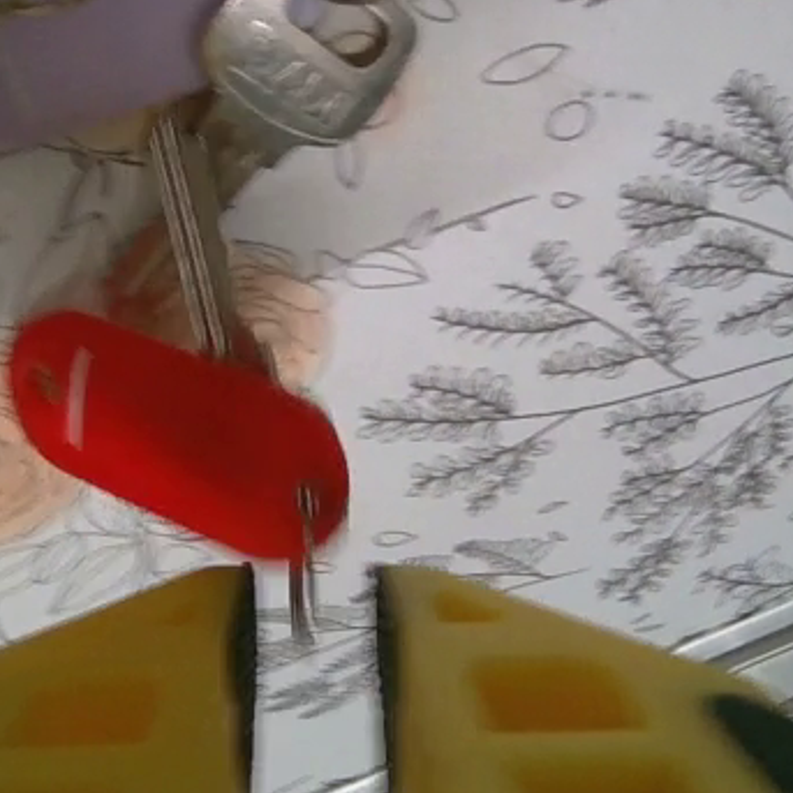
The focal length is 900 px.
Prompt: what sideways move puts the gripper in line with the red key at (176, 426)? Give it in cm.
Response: 1.6cm to the left

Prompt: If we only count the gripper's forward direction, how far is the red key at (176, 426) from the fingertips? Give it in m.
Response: 0.014m

